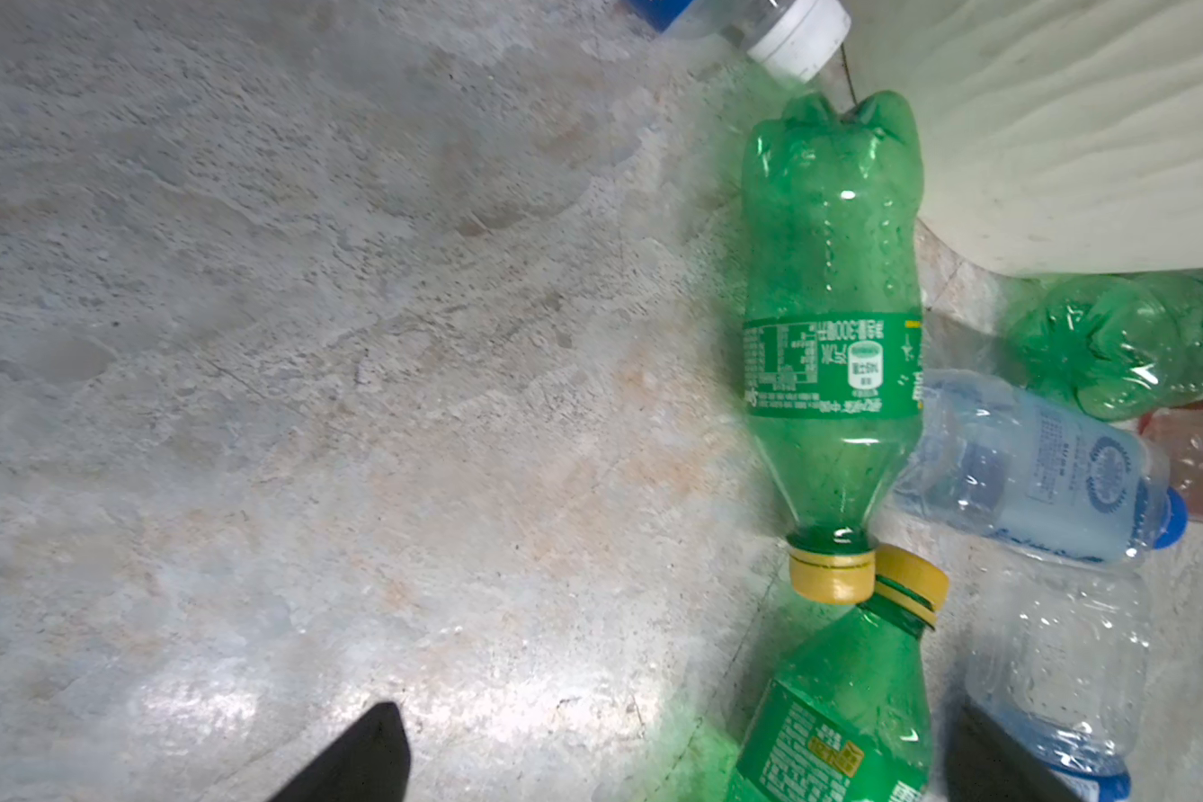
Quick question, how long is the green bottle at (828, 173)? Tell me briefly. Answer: Estimated 15.3 cm.
